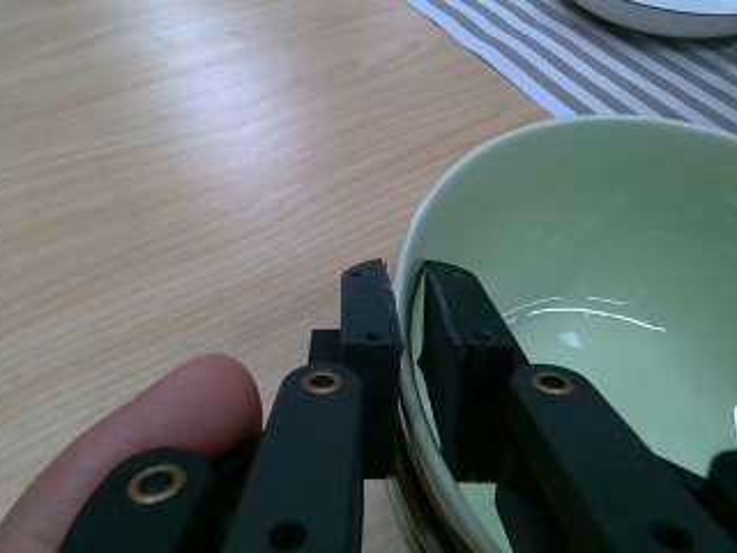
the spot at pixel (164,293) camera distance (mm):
223
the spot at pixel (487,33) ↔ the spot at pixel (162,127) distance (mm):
238
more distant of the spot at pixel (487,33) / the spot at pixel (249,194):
spot at pixel (487,33)
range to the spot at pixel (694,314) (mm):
182
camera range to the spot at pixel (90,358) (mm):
203
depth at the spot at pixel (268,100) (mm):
311
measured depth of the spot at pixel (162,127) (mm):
294
